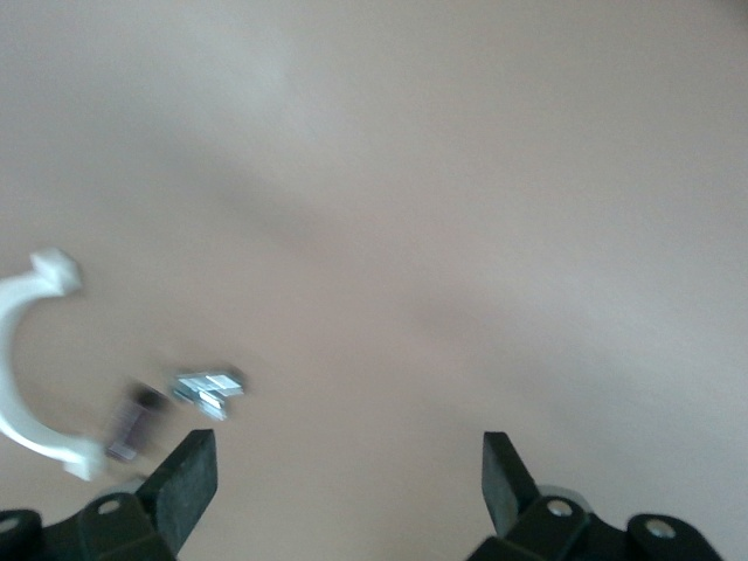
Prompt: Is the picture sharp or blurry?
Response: Rather blurry.

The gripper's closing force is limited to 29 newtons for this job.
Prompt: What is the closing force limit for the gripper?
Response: 29 newtons

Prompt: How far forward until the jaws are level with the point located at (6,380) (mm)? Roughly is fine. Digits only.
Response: 249

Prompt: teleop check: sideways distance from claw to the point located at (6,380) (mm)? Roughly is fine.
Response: 335 to the left

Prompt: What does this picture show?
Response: Two black gripper fingers reach in over a plain greyish-beige surface, with a curved white piece, a small dark piece and a small shiny piece at the left.

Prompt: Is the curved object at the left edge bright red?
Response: No, it's white.

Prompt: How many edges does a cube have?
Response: Twelve

